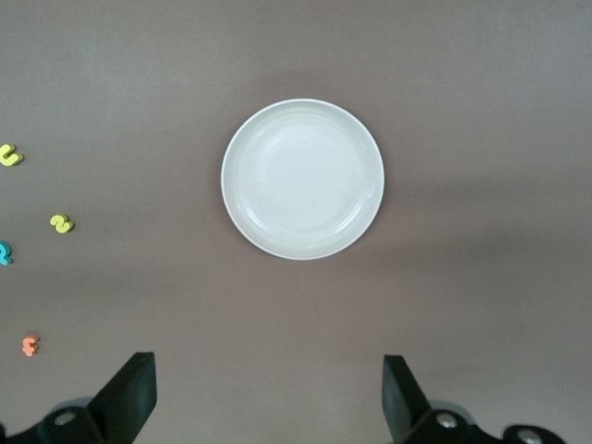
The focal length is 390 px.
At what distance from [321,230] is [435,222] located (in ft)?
0.490

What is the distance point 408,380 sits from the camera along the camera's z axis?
12.6 cm

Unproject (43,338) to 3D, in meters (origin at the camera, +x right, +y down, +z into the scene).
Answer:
(-0.371, 0.172, 0.563)

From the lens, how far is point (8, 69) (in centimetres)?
46.5

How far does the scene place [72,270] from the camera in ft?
1.750

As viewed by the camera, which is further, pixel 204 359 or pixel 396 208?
pixel 204 359

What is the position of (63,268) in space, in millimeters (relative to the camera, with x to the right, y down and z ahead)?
(-322, 65, 533)

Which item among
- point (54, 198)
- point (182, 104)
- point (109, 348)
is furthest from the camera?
point (109, 348)

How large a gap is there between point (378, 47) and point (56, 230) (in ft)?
1.567

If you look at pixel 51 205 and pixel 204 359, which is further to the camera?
pixel 204 359

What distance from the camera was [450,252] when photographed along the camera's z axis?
51.4 cm

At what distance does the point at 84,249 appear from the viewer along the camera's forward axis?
0.525 meters

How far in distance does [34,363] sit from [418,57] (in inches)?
26.98

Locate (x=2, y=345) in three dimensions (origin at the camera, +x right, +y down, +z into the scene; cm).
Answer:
(-43.4, 18.3, 56.8)

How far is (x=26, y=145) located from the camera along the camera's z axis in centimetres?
48.9

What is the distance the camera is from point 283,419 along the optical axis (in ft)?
1.935

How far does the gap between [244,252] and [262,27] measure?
0.279 metres

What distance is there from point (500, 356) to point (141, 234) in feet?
1.755

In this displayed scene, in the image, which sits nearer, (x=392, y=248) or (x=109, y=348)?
(x=392, y=248)

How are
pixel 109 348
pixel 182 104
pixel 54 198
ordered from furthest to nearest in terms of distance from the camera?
pixel 109 348
pixel 54 198
pixel 182 104

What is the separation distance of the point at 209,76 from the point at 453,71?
0.292 m

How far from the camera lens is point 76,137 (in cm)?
48.5

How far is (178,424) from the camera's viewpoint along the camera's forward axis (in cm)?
59.8
